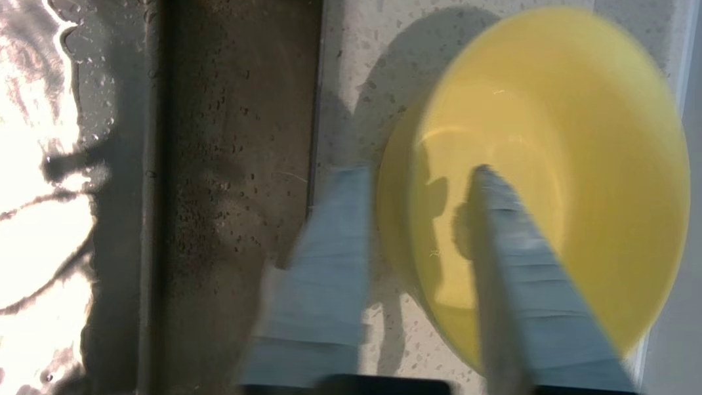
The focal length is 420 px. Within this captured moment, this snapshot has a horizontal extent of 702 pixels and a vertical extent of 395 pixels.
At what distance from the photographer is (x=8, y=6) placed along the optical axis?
0.927ft

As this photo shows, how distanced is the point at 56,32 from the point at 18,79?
0.129ft

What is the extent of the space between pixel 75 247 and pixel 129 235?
3.4 centimetres

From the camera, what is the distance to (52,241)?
30.5cm

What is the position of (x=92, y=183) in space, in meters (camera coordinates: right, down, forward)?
(-0.185, -0.010, 0.315)

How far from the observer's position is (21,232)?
0.297 m

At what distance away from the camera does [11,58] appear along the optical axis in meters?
0.287

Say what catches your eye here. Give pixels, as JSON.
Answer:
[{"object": "tabletop", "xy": [468, 2]}, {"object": "pale yellow bowl", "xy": [567, 160]}]

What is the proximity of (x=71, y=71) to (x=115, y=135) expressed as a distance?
0.049 m

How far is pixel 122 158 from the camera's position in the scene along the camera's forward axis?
0.322m

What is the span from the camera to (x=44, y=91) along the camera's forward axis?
0.297 meters

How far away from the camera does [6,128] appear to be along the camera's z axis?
290mm

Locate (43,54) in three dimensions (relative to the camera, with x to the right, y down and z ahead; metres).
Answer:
(-0.205, -0.096, 0.295)

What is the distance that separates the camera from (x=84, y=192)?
1.026 feet
